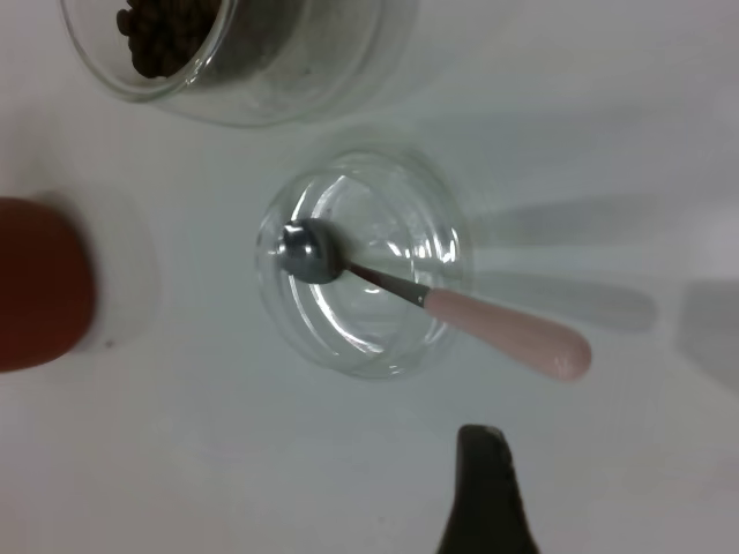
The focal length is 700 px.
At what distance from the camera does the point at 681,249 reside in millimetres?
206

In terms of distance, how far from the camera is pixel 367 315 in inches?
11.01

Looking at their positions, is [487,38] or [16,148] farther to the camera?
[16,148]

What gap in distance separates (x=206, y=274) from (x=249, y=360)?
47mm

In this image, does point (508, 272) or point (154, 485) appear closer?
point (508, 272)

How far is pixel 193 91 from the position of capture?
319mm

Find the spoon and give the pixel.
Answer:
(462,312)

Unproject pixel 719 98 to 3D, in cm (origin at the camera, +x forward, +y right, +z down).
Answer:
(19.4, 9.8, -5.1)

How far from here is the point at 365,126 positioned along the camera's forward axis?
26.6 cm

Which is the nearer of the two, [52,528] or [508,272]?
[508,272]

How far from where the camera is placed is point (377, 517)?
29.4 centimetres

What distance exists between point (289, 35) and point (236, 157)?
5.9 cm

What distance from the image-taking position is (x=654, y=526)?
0.729 ft

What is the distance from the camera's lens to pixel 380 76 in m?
0.259

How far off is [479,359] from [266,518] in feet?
0.493

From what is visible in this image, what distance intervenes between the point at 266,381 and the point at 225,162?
3.98 inches

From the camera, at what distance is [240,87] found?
0.301 meters

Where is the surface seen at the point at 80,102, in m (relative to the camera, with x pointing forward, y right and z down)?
(0.371, -0.148, -0.095)
